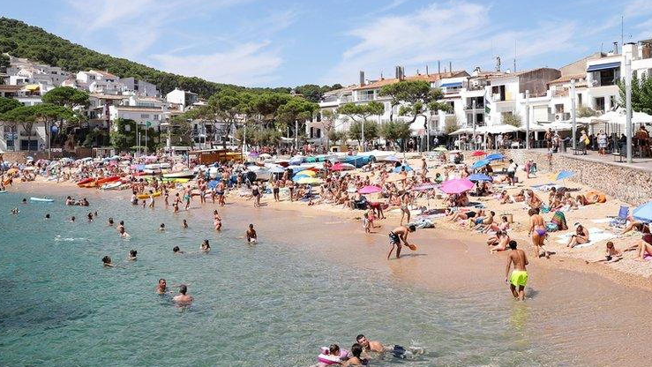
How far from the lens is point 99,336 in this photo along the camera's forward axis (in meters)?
12.6

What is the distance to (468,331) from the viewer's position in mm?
11752

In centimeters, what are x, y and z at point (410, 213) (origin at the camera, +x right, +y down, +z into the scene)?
(380, 132, 2657)

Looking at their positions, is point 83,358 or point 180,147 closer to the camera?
point 83,358

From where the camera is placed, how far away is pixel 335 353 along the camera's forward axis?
10296mm

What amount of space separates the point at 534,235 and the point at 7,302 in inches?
587

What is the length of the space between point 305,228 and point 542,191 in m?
10.9

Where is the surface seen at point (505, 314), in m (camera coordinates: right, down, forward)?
(3.83, 2.78, 12.65)

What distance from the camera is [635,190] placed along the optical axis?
69.2 ft

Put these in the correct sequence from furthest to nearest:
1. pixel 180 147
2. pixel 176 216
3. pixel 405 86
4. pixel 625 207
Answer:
pixel 180 147
pixel 405 86
pixel 176 216
pixel 625 207

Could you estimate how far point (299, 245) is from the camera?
21.8m

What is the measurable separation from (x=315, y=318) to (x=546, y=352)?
4800 mm

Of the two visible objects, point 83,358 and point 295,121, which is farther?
point 295,121

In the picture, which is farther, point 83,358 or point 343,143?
point 343,143

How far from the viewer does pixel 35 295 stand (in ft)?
53.0

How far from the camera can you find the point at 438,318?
41.5 ft

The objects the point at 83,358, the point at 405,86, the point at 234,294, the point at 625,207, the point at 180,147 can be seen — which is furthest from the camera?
the point at 180,147

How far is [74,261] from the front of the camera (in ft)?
67.6

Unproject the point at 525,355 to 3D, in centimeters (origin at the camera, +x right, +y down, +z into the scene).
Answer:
(349, 301, 1042)

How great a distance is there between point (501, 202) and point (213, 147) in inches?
2064

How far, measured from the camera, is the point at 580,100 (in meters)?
48.1

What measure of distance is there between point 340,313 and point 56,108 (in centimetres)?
6651

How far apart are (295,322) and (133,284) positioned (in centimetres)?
637
